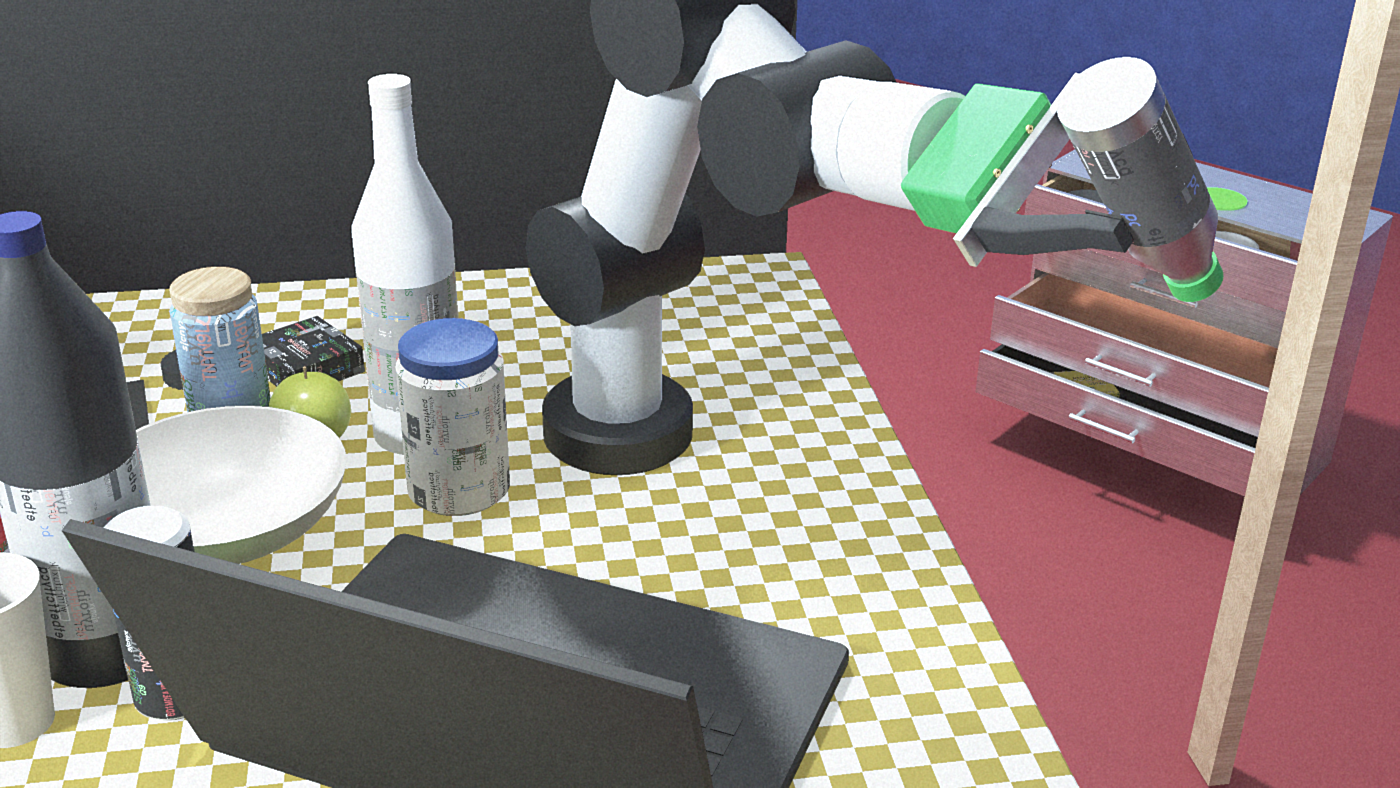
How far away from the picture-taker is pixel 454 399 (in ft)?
3.768

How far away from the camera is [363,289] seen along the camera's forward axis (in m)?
1.220

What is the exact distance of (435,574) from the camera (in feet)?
3.683

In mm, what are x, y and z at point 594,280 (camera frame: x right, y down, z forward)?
(-78, -84, 1168)

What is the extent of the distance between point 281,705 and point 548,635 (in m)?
0.221

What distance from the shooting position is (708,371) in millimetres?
1406

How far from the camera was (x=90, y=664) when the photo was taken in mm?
1022

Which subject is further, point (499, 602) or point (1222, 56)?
point (1222, 56)

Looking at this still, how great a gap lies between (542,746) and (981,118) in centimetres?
43.6

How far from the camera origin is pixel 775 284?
5.114ft

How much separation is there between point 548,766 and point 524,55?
944 millimetres

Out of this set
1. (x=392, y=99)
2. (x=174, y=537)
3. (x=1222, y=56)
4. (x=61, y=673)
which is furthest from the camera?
(x=1222, y=56)

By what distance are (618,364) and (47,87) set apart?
2.288 ft

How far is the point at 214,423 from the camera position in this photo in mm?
1241

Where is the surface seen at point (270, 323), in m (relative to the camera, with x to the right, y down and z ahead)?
(-0.400, -0.066, 1.473)

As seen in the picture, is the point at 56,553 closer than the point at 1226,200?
Yes

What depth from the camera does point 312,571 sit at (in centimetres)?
114.3
